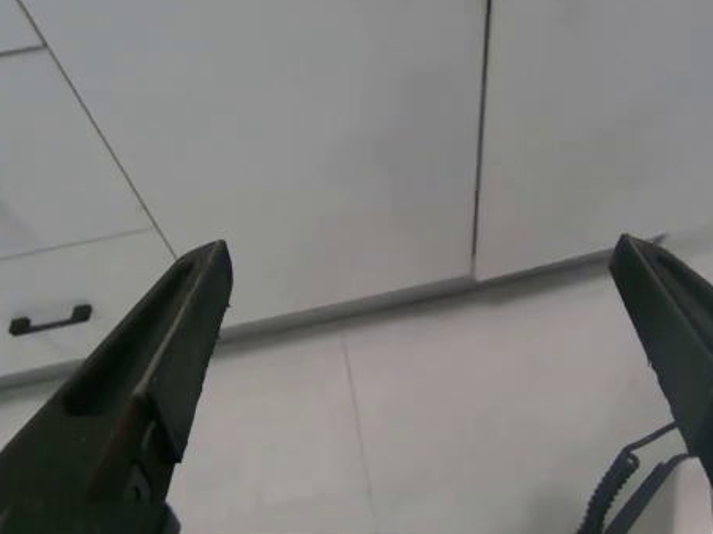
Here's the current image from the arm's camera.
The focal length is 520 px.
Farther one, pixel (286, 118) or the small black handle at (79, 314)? the small black handle at (79, 314)
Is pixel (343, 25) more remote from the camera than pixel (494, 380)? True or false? false
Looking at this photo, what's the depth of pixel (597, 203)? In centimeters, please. roughly 72.7 cm
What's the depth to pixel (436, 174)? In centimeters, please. roughly 63.7 cm
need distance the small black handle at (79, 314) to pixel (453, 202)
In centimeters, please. roughly 51.4 cm
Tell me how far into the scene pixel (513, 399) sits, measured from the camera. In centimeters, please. roughly 77.4 cm
